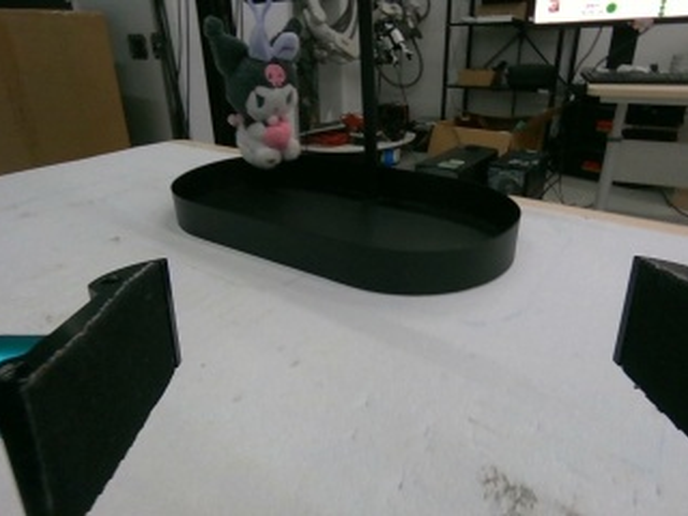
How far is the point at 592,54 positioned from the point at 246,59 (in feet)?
9.84

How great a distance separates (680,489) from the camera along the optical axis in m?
0.16

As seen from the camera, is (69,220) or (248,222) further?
(69,220)

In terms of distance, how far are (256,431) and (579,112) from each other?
109.71 inches

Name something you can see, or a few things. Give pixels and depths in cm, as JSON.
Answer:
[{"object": "plush", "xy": [261, 102], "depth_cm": 40.8}]

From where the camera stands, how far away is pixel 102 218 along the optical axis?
412 millimetres

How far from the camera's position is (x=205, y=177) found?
0.45 metres

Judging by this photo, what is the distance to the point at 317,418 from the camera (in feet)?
0.63

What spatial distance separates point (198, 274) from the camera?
31.0 cm

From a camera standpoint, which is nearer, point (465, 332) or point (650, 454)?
point (650, 454)

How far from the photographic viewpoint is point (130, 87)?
2256 millimetres

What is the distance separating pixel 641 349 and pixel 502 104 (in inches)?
131.22

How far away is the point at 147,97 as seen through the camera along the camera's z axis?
2.23 m

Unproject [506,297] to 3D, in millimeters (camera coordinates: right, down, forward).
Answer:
(95, 23, 273)

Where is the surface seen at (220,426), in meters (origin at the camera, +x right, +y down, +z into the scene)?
(-0.050, 0.068, 0.188)

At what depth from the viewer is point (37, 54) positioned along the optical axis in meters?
1.68

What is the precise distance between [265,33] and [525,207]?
266 millimetres

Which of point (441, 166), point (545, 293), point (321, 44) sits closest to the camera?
point (545, 293)
